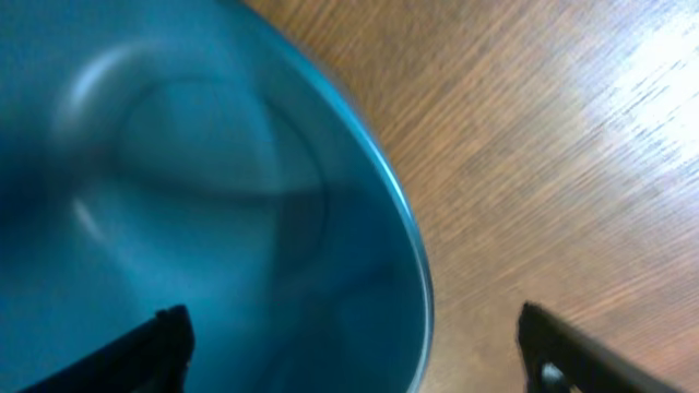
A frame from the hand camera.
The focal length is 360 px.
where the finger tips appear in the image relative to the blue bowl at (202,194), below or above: below
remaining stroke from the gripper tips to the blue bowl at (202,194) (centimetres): 6.3
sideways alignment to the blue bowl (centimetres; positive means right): -6.1
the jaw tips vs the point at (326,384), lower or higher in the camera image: higher
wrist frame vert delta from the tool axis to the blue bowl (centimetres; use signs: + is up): +0.9
